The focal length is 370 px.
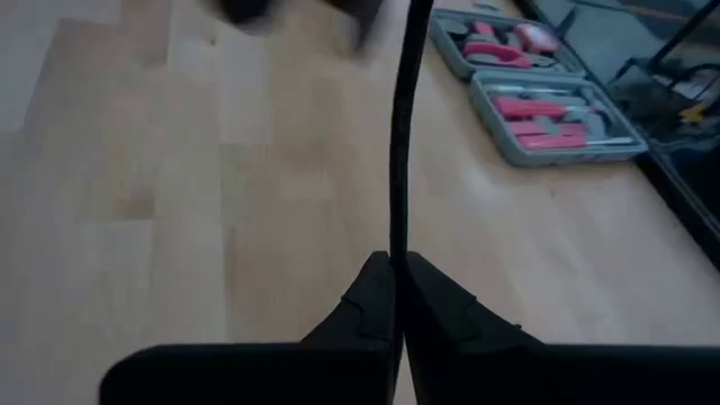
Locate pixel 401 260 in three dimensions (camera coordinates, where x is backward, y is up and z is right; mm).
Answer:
(-97, -15, 10)

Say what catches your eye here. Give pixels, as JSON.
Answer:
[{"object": "thin black cord", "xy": [404, 135]}]

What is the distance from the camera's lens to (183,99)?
1.003 ft

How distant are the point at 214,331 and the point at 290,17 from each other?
0.353 meters

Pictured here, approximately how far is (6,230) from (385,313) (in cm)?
26.0

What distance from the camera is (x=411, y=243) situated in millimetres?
288

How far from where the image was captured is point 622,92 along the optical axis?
7.819 ft

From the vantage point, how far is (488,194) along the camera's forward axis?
1.126 feet

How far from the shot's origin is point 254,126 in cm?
31.1

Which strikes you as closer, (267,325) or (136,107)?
(267,325)

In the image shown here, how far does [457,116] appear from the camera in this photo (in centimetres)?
39.8

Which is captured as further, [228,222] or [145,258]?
[228,222]

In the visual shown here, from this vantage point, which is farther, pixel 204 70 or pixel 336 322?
pixel 204 70

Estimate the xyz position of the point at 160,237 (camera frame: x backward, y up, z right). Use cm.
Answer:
(-23.6, -2.2, -13.2)

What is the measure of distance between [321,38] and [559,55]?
0.342m

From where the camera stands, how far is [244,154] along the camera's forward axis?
0.955ft

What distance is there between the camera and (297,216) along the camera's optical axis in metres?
0.273

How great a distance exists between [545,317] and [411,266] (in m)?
0.242
